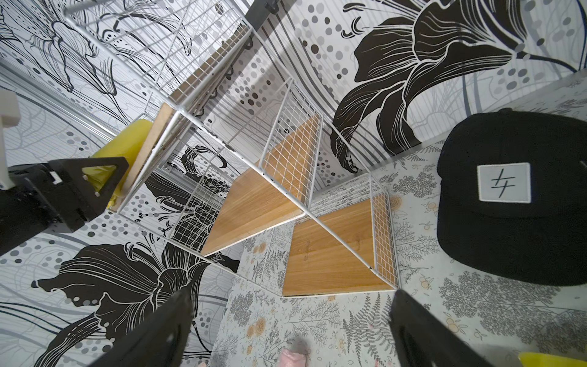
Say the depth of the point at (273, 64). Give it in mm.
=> 441 millimetres
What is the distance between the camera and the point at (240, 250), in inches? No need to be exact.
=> 34 inches
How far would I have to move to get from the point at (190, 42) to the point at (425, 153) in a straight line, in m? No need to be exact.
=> 0.55 metres
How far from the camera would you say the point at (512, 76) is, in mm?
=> 371 millimetres
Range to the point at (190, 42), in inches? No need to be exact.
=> 17 inches
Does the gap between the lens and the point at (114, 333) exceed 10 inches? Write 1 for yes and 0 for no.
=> 1
